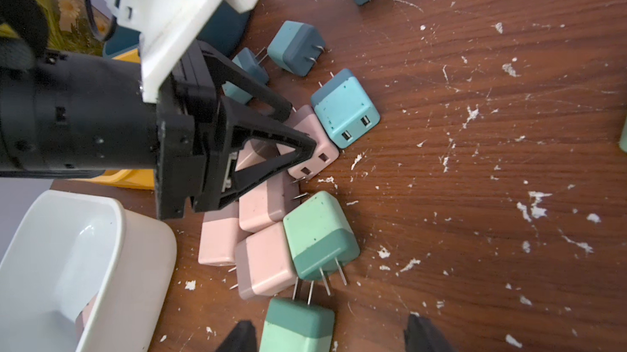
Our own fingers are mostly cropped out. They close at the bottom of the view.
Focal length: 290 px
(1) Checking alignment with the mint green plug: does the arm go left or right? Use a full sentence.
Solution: Horizontally, the mint green plug is offset from the gripper to the left.
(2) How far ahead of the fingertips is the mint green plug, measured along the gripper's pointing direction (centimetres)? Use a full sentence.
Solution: To be level with the mint green plug, the gripper must still advance 5.1 cm.
